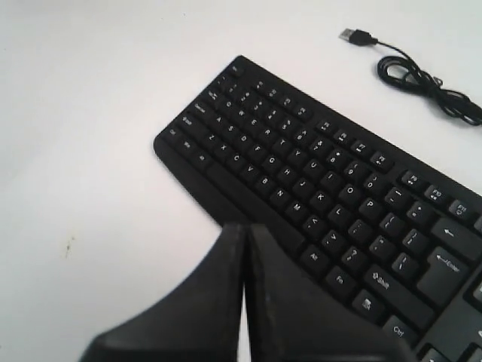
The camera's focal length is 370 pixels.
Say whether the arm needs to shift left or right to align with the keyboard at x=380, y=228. Right
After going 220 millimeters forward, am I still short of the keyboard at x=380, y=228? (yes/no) No
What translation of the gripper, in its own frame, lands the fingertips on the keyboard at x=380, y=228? 106 millimeters to the right, 69 millimeters down, 146 millimeters forward
